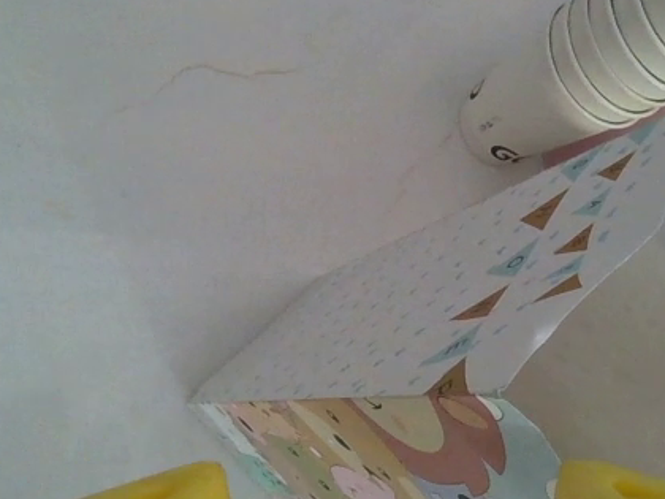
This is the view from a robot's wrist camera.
Q1. Does the camera see point [173, 165] from a shorter distance than the patterned paper bag at [406, 444]? Yes or no?
A1. no

Q2. Which is closer to the camera if you compare point [368, 102] and point [140, 333]?
A2. point [140, 333]

Q3. How big is the depth gap between point [258, 29] and point [45, 48] in cm?
A3. 5.9

Q4. Who's closer to the camera, point [448, 79] or point [43, 426]?
A4. point [43, 426]

Q5. If you measured straight from the patterned paper bag at [406, 444] to point [258, 29] with a ruler, what would you get in cm?
A5. 33.1

